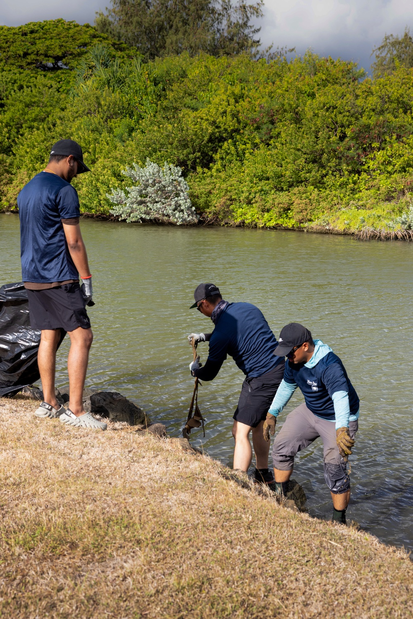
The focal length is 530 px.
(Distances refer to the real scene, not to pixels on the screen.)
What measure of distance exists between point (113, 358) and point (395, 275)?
403 inches

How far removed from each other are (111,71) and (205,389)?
45.6 metres

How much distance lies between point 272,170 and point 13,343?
2931 cm

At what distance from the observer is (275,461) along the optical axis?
173 inches

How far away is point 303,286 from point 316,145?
20238 mm

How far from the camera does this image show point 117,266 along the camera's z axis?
1680 centimetres

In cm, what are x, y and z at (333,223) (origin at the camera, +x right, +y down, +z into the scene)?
(651, -442, 2747)

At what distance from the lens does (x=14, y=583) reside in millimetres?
2453

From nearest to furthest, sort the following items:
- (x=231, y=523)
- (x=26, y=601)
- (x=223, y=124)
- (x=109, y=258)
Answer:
1. (x=26, y=601)
2. (x=231, y=523)
3. (x=109, y=258)
4. (x=223, y=124)

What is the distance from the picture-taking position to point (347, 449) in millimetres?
3729

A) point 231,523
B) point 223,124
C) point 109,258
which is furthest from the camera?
point 223,124

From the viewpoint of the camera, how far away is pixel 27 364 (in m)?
5.07

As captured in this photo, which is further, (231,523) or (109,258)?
(109,258)

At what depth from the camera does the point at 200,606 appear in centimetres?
239

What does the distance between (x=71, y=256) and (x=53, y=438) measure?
1.47 m

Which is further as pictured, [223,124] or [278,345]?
[223,124]

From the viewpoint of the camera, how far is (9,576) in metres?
2.51

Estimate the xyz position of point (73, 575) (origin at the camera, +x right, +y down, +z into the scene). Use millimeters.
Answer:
(-631, 1262, 2537)

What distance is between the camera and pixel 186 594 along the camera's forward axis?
244 cm

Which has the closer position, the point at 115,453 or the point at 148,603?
the point at 148,603

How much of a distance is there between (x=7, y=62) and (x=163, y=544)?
69047mm

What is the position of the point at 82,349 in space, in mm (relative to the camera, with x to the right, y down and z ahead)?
(-1028, 328, 4422)

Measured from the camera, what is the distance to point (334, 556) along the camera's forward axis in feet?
9.46
